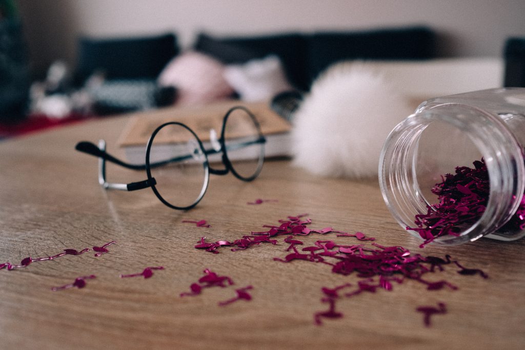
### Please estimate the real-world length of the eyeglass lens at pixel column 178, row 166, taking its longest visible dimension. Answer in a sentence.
I'd put the eyeglass lens at pixel column 178, row 166 at 47 mm.

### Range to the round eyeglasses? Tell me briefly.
Roughly 326 mm from the viewpoint.

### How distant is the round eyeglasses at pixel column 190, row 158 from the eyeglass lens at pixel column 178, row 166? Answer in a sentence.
It comes to 9 mm.

